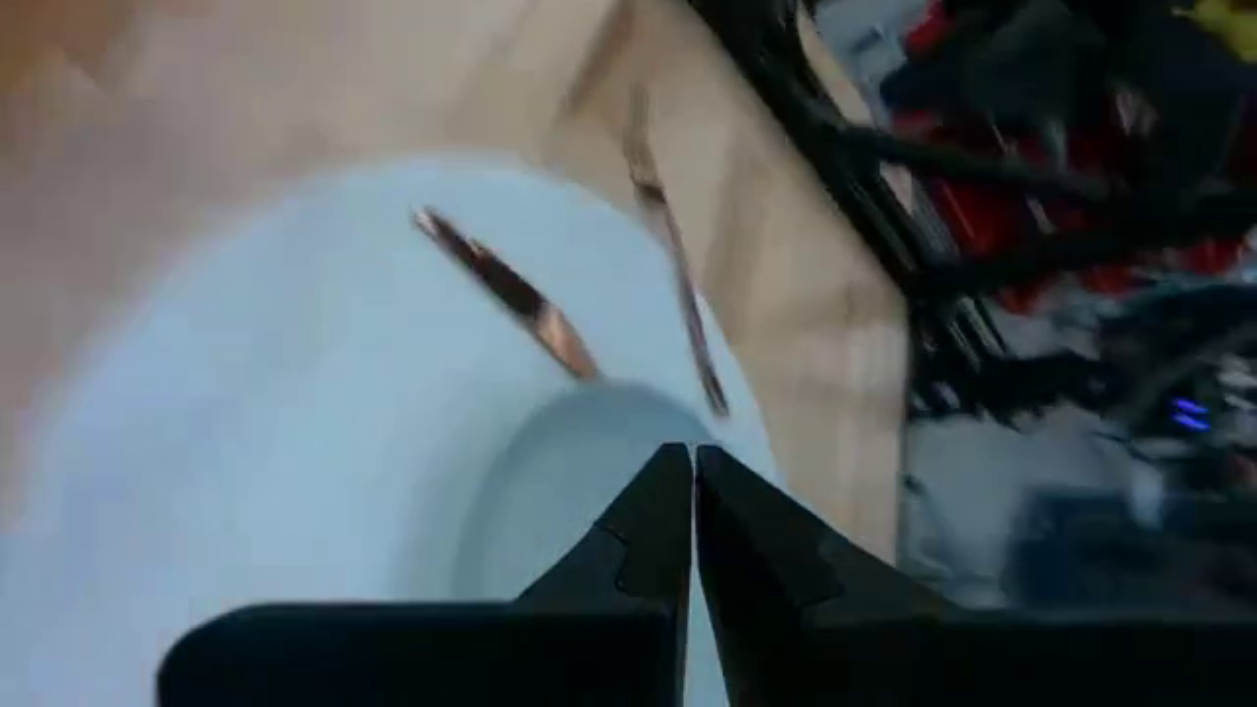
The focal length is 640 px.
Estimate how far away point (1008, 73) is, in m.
0.28
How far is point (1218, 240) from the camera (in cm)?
50.2
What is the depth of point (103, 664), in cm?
17.1
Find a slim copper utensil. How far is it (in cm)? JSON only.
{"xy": [525, 303], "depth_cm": 30.0}
